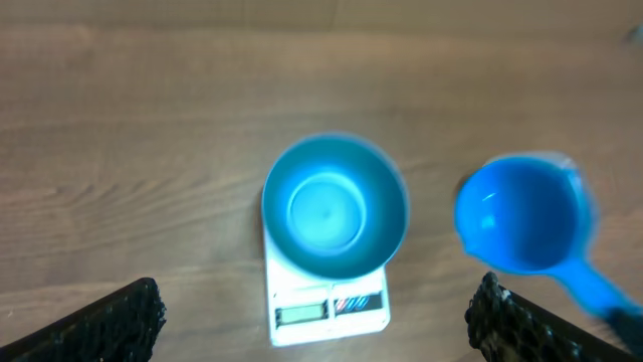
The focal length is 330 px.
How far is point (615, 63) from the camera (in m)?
0.676
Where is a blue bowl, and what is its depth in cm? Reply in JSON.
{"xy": [336, 195], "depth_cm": 43.9}
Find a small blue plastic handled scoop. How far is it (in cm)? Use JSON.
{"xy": [525, 210], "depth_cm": 26.3}
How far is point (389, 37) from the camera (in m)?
0.581
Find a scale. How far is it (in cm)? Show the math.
Location: (323, 310)
Edge pixels: (267, 287), (385, 281)
Apparent span = √((385 - 267)² + (287 - 281)²) = 118 px
True span ≈ 15.3 cm
Distance = focal length × true span / apparent span = 330 × 15.3 / 118 = 42.8 cm
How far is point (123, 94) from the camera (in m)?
0.462
